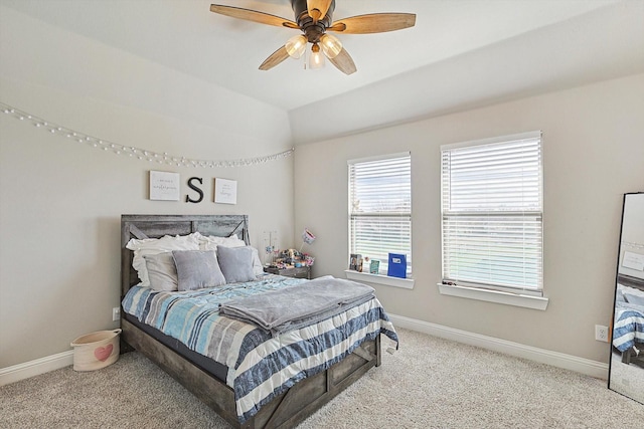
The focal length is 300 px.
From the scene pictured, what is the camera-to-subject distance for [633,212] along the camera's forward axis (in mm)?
2295

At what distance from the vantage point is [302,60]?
280 cm

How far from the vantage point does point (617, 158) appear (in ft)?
7.93

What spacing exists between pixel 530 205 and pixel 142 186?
12.5 ft

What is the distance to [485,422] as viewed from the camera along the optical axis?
1.92 meters

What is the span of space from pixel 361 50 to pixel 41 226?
3.09 metres

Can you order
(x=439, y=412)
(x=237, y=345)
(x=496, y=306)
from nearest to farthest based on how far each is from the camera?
(x=237, y=345) → (x=439, y=412) → (x=496, y=306)

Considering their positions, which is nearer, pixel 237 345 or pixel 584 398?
pixel 237 345

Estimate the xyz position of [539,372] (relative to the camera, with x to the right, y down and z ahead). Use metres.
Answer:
(1.83, 1.33, 2.54)

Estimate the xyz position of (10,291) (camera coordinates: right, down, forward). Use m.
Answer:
(-2.48, 0.62, 2.41)

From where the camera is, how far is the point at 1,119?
7.82ft

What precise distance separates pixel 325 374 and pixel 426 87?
108 inches

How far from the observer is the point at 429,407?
81.7 inches

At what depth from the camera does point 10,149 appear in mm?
2414

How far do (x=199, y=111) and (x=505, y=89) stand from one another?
3.14m

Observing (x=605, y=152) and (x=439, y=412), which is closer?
(x=439, y=412)

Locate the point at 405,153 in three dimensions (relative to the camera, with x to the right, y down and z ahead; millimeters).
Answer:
(973, -719, 3547)

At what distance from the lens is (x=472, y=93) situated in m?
2.92

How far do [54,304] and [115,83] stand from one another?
2.03 meters

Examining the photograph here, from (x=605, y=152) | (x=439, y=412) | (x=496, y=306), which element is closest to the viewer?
(x=439, y=412)

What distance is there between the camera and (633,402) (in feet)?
6.96

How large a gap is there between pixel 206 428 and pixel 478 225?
289cm

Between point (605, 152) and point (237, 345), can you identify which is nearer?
point (237, 345)
